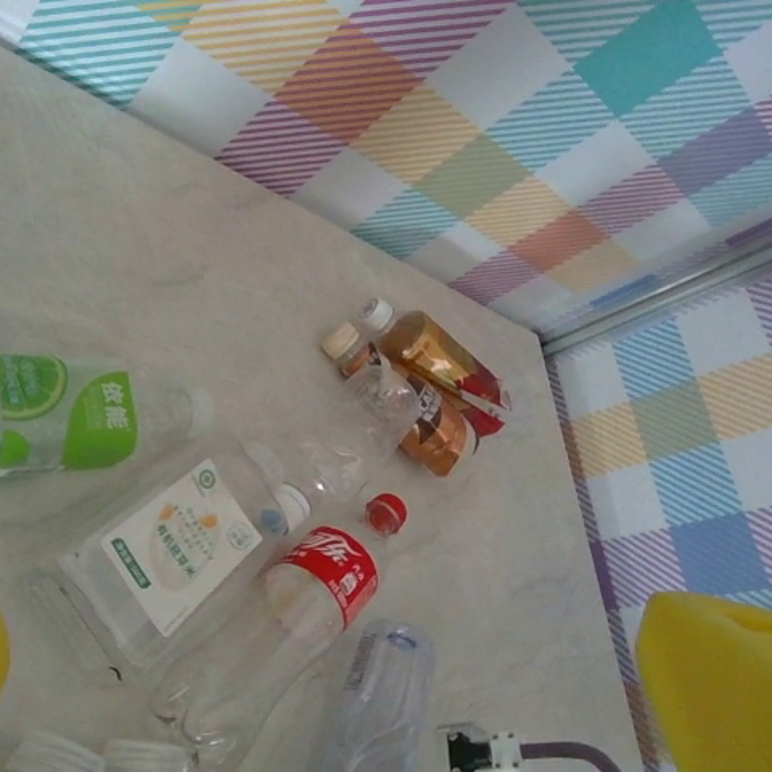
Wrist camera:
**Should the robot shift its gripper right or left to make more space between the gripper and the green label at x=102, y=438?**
right

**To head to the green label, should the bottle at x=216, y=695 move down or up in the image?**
up

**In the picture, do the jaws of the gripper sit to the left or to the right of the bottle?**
right

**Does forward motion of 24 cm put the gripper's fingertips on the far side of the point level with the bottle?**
Yep.

